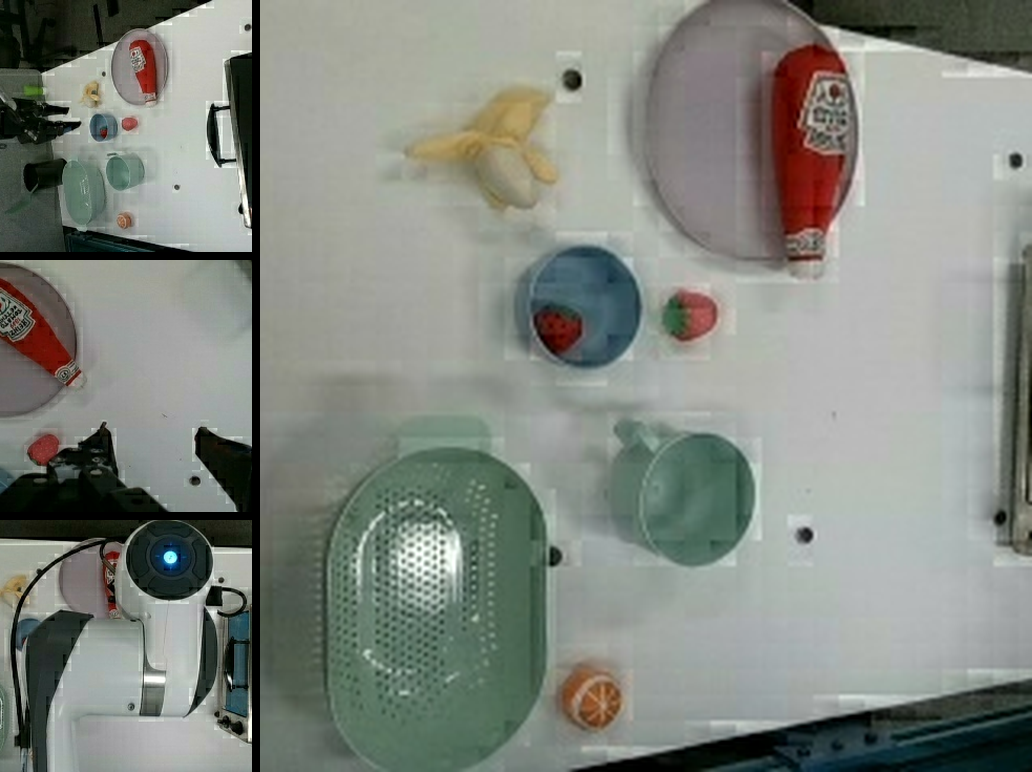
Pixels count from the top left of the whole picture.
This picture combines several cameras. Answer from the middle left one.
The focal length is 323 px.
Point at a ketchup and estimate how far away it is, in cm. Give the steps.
Position in the image: (22, 331)
Endpoints: (16, 348), (45, 319)
Size in the image = √((45 − 16)² + (348 − 319)²) = 41 px
Physical size ≈ 6.3 cm
Distance = focal length × physical size / size in the image = 323 × 6.3 / 41 = 49.6 cm
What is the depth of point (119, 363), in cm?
53.5
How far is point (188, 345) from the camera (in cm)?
54.0
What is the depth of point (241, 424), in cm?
53.3
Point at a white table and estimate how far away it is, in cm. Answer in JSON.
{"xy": [180, 339], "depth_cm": 54.0}
